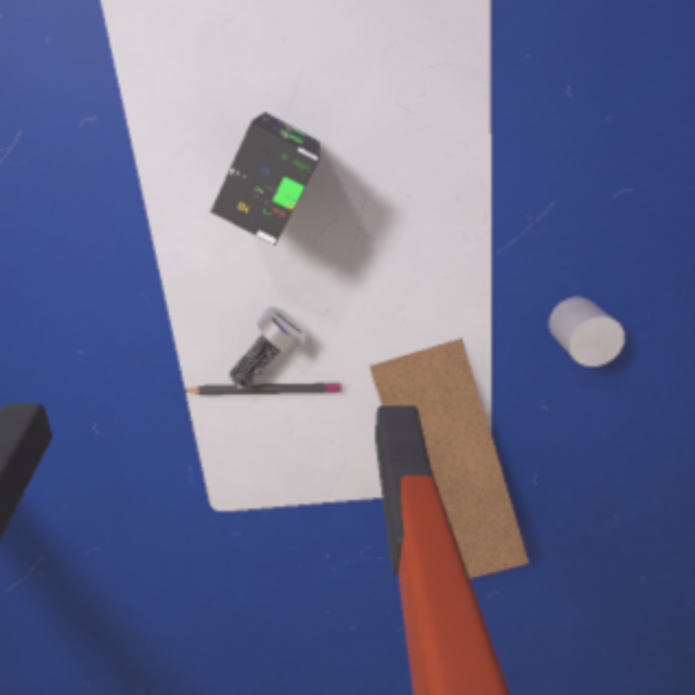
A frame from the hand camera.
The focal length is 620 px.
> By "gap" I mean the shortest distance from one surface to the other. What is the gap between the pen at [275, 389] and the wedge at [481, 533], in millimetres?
26
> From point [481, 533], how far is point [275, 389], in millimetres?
214
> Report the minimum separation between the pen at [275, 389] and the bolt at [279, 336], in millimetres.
10
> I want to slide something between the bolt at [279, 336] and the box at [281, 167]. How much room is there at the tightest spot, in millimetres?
69
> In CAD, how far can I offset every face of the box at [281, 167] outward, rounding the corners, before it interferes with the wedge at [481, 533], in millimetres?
141
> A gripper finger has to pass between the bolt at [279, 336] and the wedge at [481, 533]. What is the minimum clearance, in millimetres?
61
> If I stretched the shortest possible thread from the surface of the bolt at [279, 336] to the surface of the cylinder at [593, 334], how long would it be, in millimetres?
191
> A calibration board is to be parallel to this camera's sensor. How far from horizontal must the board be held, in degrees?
24
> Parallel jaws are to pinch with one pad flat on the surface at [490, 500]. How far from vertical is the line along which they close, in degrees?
12
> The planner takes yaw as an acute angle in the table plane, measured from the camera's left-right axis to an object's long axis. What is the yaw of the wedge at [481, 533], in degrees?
72
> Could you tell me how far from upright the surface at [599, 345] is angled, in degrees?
90
